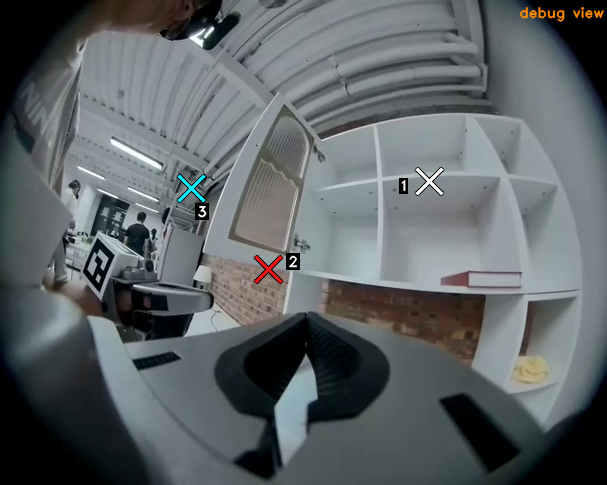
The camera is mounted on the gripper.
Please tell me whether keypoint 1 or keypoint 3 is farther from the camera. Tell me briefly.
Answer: keypoint 3
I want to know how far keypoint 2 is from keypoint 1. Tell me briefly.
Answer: 102cm or so.
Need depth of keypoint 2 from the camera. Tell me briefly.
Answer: Maybe 102cm.
